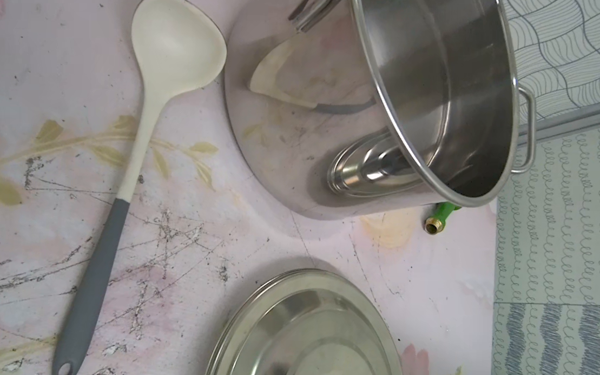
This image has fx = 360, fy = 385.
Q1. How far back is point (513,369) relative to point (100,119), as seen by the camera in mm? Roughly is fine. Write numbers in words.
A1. Four hundred twenty-four millimetres.

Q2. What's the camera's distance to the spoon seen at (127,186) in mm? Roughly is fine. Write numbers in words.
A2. Two hundred seventy-three millimetres.

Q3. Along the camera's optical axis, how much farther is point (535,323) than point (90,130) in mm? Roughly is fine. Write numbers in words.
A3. Four hundred thirty-nine millimetres.

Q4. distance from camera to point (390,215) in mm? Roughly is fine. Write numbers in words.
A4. Five hundred twenty-six millimetres.

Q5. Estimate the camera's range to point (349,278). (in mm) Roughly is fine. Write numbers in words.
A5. Four hundred forty-eight millimetres.

